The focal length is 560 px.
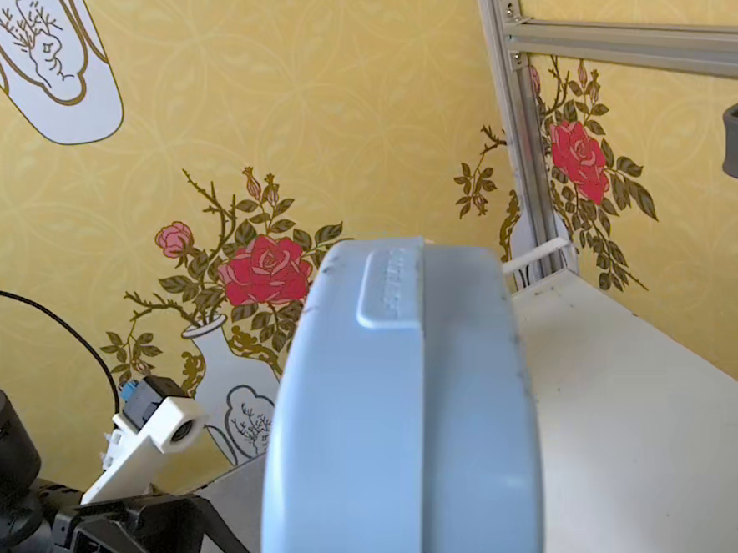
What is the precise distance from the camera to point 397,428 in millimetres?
75

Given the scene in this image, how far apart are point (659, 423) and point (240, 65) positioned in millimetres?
628

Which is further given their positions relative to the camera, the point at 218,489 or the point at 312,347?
the point at 218,489

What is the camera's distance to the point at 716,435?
0.25 meters

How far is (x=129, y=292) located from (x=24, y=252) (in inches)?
5.13

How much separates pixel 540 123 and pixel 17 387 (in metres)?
0.82

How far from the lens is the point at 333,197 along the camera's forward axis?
2.708ft

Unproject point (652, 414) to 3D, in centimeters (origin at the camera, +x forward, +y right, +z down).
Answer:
(27.5, 14.2, 6.4)

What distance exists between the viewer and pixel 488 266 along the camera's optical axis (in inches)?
3.99

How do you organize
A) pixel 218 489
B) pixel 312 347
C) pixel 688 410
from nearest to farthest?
pixel 312 347, pixel 688 410, pixel 218 489

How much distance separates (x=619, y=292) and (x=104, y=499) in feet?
2.38

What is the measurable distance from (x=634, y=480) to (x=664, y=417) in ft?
0.13

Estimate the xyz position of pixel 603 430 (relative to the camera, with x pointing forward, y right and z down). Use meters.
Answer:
(0.276, 0.118, 0.072)

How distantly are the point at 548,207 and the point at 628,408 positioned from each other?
67.8 cm

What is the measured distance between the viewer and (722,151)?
1.807 feet

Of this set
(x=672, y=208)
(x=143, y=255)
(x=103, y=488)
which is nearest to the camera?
(x=103, y=488)

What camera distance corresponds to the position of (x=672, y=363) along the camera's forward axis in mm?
296

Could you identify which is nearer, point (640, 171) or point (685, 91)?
point (685, 91)

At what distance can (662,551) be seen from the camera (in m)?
0.22

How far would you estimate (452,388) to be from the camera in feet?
0.26

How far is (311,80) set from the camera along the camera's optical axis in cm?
75.5

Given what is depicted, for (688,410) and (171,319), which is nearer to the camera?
(688,410)

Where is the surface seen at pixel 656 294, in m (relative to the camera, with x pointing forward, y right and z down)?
(0.754, 0.394, 0.023)
